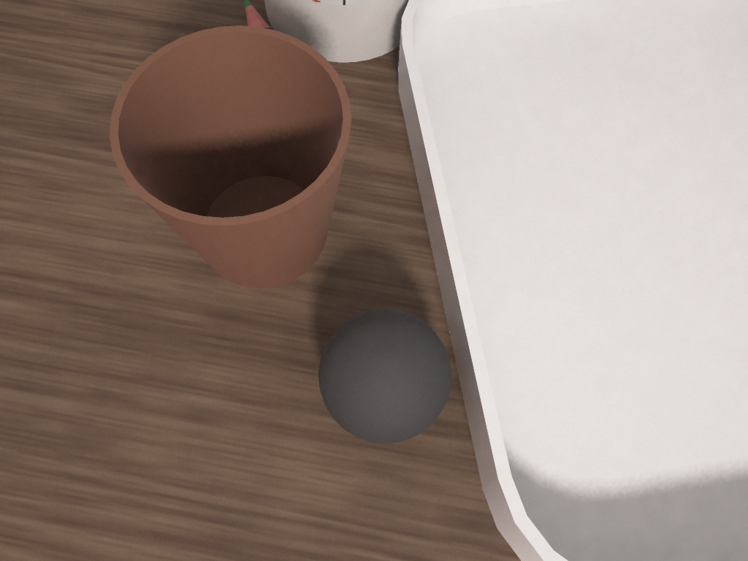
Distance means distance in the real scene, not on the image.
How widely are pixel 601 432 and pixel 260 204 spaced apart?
0.18 meters

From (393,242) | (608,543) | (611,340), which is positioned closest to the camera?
(608,543)

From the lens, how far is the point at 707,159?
0.34m

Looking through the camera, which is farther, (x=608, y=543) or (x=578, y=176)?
(x=578, y=176)

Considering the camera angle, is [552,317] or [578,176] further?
[578,176]

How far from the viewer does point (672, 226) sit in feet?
1.07

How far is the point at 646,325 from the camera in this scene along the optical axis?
306 mm

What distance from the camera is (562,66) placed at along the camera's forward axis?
1.185 ft

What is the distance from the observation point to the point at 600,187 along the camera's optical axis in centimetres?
33.3

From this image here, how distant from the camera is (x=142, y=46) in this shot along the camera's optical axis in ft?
1.20

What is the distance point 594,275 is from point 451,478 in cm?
11.3

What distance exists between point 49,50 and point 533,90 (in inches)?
10.04

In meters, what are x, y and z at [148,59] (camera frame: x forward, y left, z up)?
(0.255, 0.083, 0.082)

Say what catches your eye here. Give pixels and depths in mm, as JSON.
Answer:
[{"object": "cup", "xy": [237, 147], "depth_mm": 312}]

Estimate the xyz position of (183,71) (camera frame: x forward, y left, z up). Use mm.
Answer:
(267, 74, 81)

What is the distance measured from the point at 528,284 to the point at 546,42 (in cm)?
14.2

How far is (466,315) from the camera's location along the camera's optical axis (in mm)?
272

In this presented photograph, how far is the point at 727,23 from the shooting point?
37.4 cm
